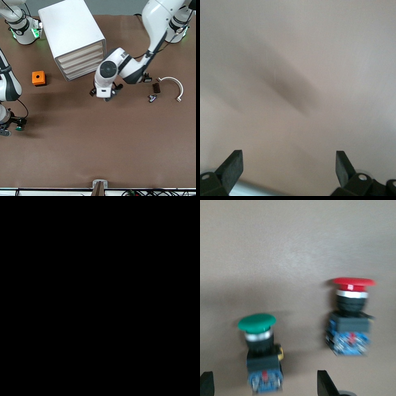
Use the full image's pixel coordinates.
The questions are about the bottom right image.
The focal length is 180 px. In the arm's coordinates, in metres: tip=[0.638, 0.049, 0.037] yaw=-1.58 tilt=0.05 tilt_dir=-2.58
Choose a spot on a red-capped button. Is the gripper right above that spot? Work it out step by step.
Red-capped button: at (350, 316)
Going straight down, the gripper lands at: (265, 366)
Gap right in the picture ≈ 0.087 m
Gap up in the picture ≈ 0.050 m
Picture right, in the arm's axes = (cos(yaw), sin(yaw)) = (cos(-1.58), sin(-1.58)) = (-0.009, -1.000)
Picture up, in the arm's axes = (-sin(yaw), cos(yaw)) = (1.000, -0.009)
Move = gap right × picture right + gap up × picture up = 0.087 × (-0.009, -1.000) + 0.050 × (1.000, -0.009) = (0.049, -0.087) m
Goal = tip + move = (0.638, 0.049) + (0.049, -0.087) = (0.687, -0.038) m
Length of the move = √(0.049² + (-0.087)²) = 0.100 m
Lined up (within 0.02 m)? 0.100 ≥ 0.02, so no
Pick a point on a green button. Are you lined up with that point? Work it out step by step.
Green button: at (263, 352)
Going straight down, the gripper lands at: (265, 366)
Gap right in the picture ≈ -0.002 m
Gap up in the picture ≈ 0.014 m
Picture right, in the arm's axes = (cos(yaw), sin(yaw)) = (cos(-1.58), sin(-1.58)) = (-0.009, -1.000)
Picture up, in the arm's axes = (-sin(yaw), cos(yaw)) = (1.000, -0.009)
Move = gap right × picture right + gap up × picture up = -0.002 × (-0.009, -1.000) + 0.014 × (1.000, -0.009) = (0.014, 0.002) m
Goal = tip + move = (0.638, 0.049) + (0.014, 0.002) = (0.652, 0.051) m
Length of the move = √(0.014² + 0.002²) = 0.014 m
Lined up (within 0.02 m)? 0.014 < 0.02, so yes
